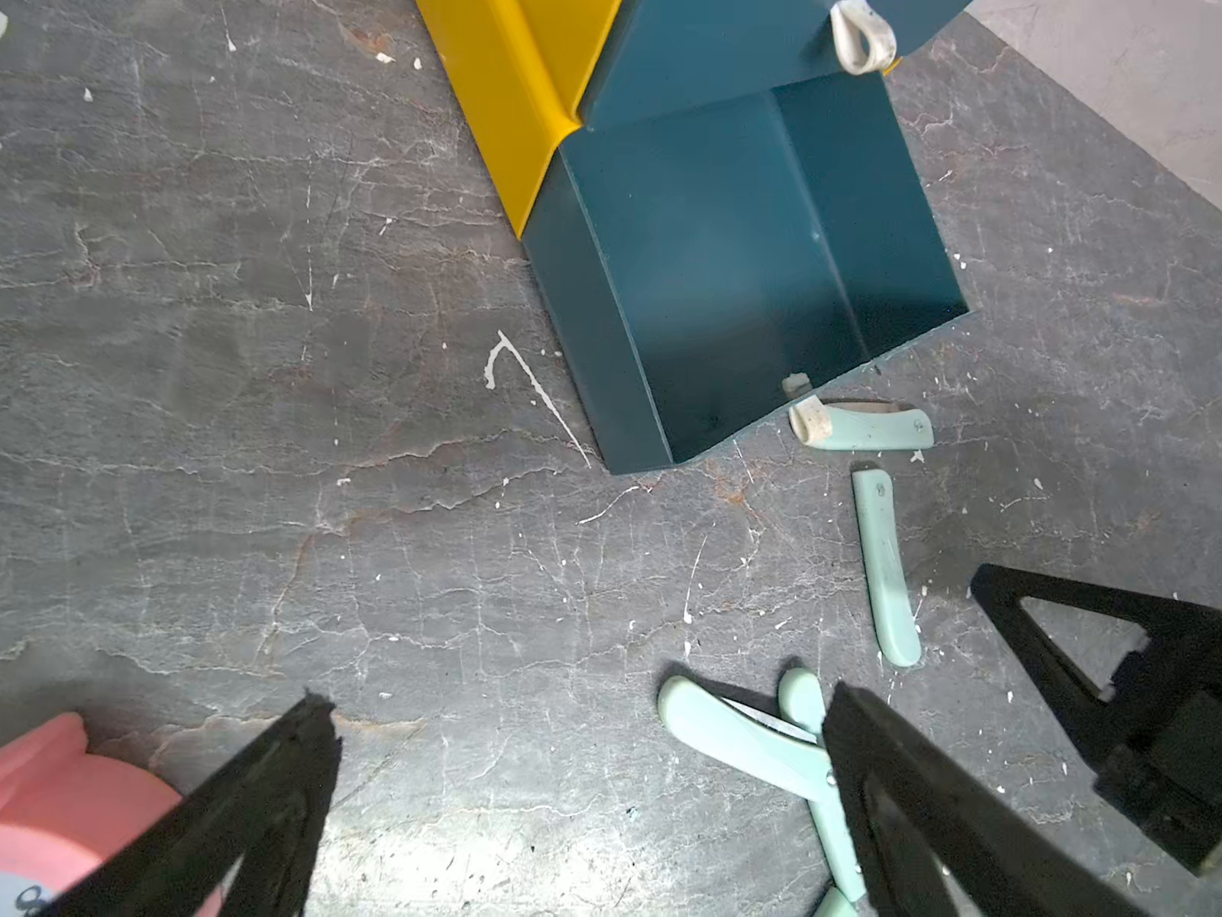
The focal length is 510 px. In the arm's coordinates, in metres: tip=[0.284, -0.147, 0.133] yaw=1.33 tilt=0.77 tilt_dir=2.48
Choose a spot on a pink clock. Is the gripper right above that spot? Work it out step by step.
Pink clock: at (4, 832)
Going straight down, the gripper lands at: (476, 639)
Offset right in the image ~ -0.119 m
Offset up in the image ~ -0.032 m
Image right, in the arm's axes = (cos(yaw), sin(yaw)) = (cos(1.33), sin(1.33)) = (0.238, 0.971)
Image up, in the arm's axes = (-sin(yaw), cos(yaw)) = (-0.971, 0.238)
Move = offset right * image right + offset up * image up = -0.119 * (0.238, 0.971) + (-0.032) * (-0.971, 0.238) = (0.003, -0.123) m
Goal = tip + move = (0.284, -0.147) + (0.003, -0.123) = (0.287, -0.270) m
Distance to move = sqrt(0.003**2 + (-0.123)**2) = 0.123 m
Lined up (within 0.02 m)? 0.123 >= 0.02, so no
